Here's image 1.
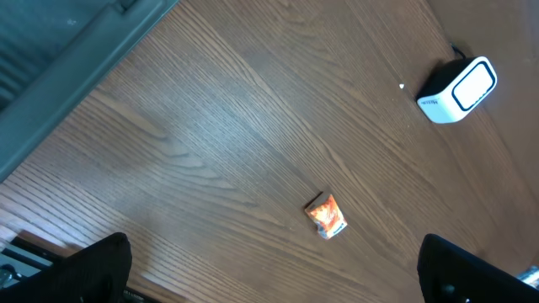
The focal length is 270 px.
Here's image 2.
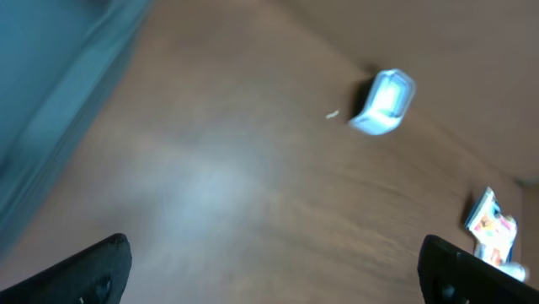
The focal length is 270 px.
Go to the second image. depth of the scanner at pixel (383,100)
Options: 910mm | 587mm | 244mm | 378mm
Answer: 587mm
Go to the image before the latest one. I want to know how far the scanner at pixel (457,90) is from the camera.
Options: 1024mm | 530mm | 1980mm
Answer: 530mm
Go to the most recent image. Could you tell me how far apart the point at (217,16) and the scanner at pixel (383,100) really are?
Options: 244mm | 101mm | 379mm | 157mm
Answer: 379mm
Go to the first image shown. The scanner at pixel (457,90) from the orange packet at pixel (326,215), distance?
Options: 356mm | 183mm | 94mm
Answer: 356mm
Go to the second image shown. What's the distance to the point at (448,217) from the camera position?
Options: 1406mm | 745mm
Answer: 745mm
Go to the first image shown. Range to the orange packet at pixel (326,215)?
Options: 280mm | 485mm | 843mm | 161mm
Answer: 485mm
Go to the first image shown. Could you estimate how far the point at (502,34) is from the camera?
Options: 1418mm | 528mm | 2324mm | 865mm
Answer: 528mm
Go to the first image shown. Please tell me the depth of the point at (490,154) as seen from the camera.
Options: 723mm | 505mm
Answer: 723mm
